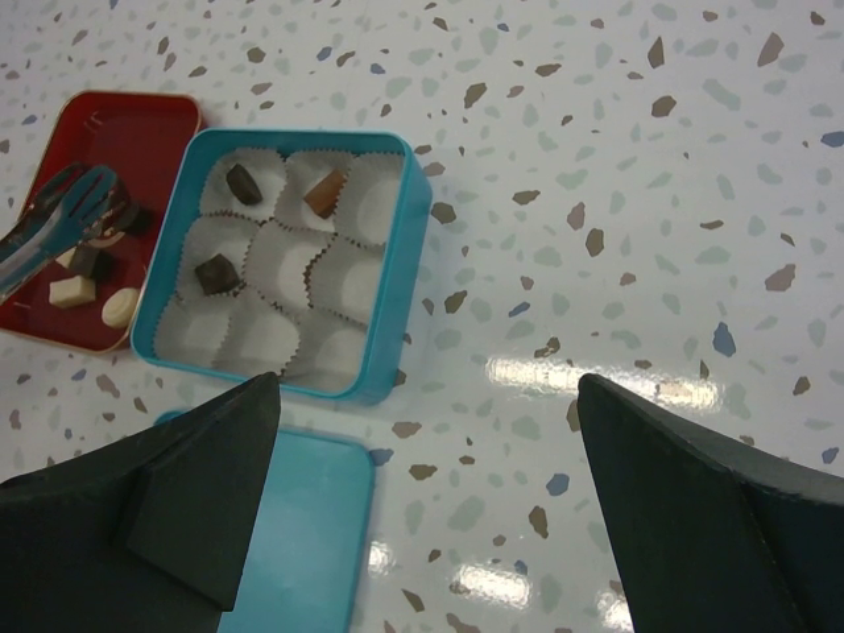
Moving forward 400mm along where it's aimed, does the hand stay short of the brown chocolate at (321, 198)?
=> no
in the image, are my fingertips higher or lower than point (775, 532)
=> The fingertips are higher in the image.
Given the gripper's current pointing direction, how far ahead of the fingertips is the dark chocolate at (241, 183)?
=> Around 10.8in forward.
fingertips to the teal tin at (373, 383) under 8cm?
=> no
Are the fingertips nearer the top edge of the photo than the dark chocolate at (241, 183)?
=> No.
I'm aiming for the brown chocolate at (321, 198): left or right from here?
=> Pretty sure it's left.
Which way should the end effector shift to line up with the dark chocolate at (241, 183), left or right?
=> I'd say left.
